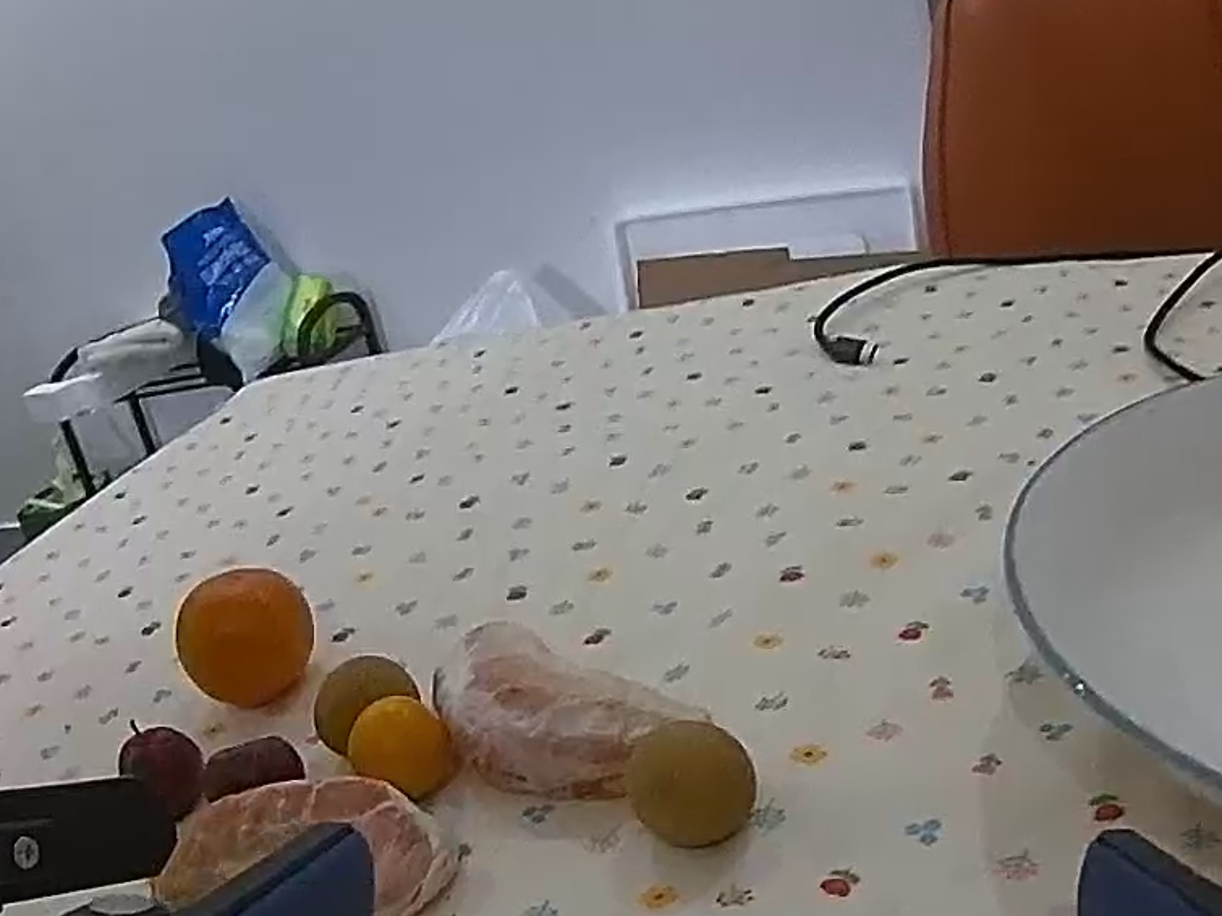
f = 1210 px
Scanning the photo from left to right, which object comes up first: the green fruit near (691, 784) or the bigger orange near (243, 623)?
The bigger orange.
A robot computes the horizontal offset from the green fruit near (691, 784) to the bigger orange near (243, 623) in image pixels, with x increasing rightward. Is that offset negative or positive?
Negative.
